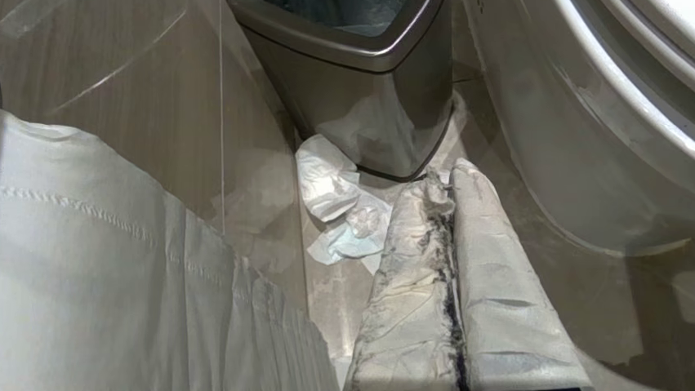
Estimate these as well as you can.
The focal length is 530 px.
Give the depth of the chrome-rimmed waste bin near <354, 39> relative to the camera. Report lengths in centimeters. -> Roughly 53.6 cm.
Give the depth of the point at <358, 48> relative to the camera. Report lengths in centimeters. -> Roughly 52.8 cm.
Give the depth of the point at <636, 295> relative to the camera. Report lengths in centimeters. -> Roughly 66.0 cm.
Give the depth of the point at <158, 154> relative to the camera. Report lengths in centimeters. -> Roughly 37.9 cm.
